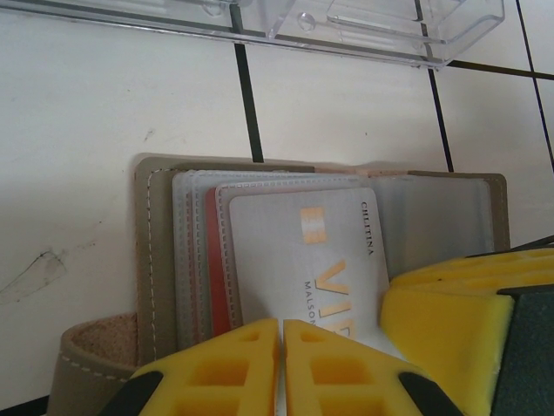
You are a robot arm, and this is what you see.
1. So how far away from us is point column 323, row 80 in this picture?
The camera is 132 millimetres from point column 323, row 80.
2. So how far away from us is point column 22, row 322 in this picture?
The camera is 79 millimetres from point column 22, row 322.
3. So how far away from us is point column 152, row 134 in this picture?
The camera is 99 millimetres from point column 152, row 134.
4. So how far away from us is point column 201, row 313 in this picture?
The camera is 89 millimetres from point column 201, row 313.
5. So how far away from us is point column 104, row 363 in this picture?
The camera is 77 millimetres from point column 104, row 363.
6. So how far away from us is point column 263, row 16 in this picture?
The camera is 122 millimetres from point column 263, row 16.
